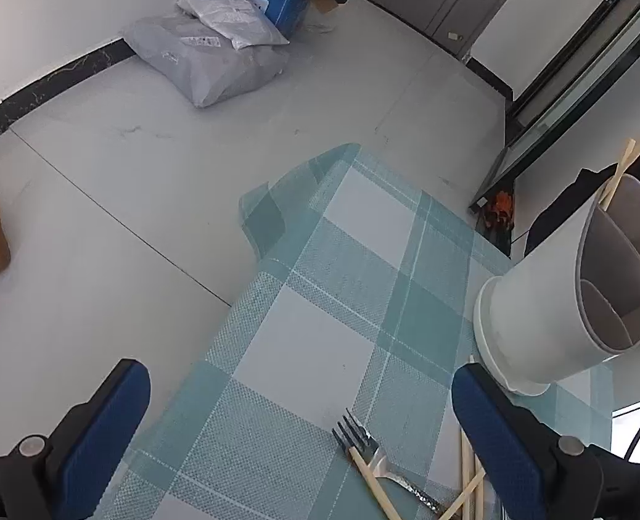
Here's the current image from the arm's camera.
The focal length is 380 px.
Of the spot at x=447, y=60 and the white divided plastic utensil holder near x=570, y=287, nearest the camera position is the white divided plastic utensil holder near x=570, y=287.
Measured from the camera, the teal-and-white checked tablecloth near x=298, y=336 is 233 millimeters away.
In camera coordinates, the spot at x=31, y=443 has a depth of 58 millimeters.
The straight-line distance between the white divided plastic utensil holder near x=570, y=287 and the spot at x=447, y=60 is 2258 millimeters.
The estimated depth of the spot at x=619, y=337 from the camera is 216 millimeters.
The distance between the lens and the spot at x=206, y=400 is 188 millimeters.
